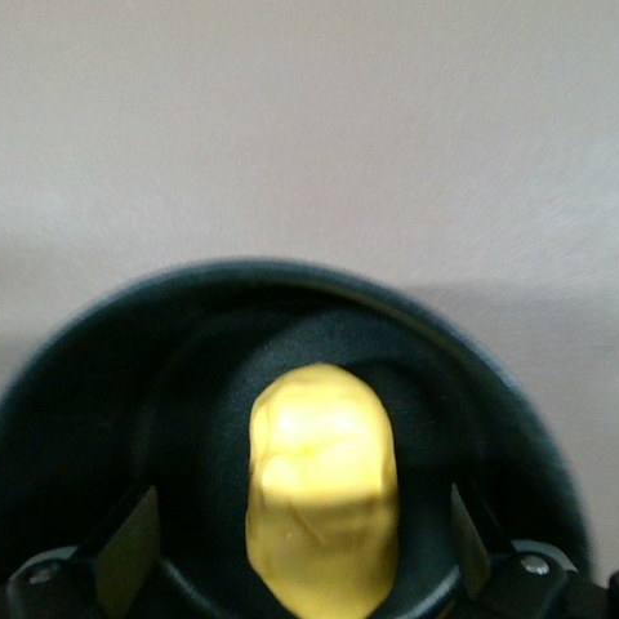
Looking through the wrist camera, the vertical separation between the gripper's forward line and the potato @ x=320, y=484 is 0.01 m up.
